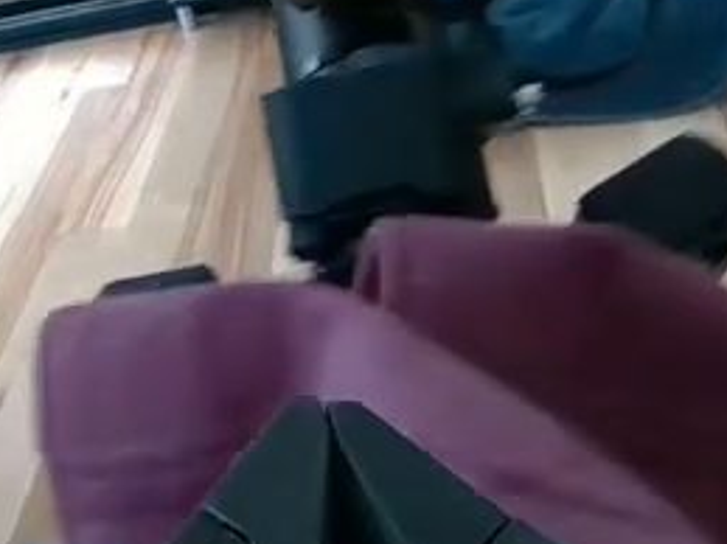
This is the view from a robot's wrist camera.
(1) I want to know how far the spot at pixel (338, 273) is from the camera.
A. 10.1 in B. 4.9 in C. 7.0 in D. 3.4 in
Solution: A. 10.1 in
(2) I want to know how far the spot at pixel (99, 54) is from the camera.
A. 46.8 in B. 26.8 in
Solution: B. 26.8 in
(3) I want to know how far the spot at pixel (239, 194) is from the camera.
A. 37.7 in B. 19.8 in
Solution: B. 19.8 in
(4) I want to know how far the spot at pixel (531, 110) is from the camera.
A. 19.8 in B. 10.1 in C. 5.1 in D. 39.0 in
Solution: A. 19.8 in
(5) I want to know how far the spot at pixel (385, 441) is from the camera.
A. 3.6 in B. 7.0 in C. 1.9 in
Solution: A. 3.6 in
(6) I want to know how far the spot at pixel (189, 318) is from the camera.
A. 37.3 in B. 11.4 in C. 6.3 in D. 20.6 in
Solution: C. 6.3 in
